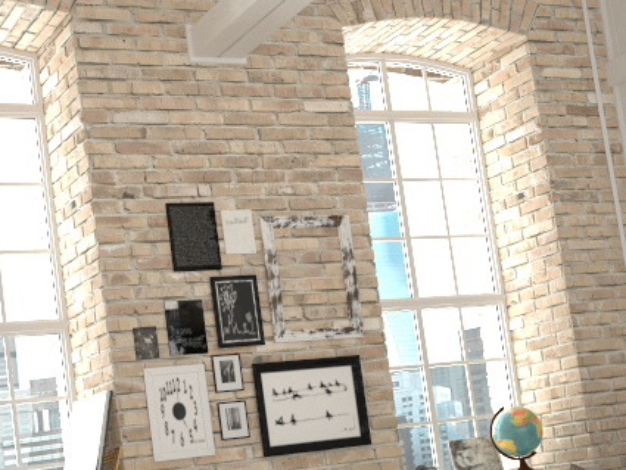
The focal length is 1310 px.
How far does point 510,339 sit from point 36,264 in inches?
134

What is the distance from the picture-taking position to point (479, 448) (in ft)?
29.0

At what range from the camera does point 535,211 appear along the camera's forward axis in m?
8.94

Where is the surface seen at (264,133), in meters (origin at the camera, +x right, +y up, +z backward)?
(-0.29, 0.60, -7.84)

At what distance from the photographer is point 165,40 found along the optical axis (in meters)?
7.67

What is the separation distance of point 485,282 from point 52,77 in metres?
3.36

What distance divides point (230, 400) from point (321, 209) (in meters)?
1.33

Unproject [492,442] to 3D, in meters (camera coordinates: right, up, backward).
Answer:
(1.19, -1.38, -8.65)

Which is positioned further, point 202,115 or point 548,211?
point 548,211

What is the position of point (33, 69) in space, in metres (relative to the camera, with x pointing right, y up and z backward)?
(-1.69, 0.99, -7.97)

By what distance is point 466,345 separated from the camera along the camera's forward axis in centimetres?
903

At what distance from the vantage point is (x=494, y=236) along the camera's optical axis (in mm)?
9305

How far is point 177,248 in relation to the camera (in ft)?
24.2

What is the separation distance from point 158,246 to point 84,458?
1247 millimetres

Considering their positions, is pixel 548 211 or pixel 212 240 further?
pixel 548 211

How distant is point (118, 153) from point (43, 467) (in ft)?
6.06

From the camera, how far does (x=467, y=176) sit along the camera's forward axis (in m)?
9.37

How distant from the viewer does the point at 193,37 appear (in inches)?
303

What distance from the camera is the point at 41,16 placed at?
7471 mm

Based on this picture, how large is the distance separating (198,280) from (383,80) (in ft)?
8.13
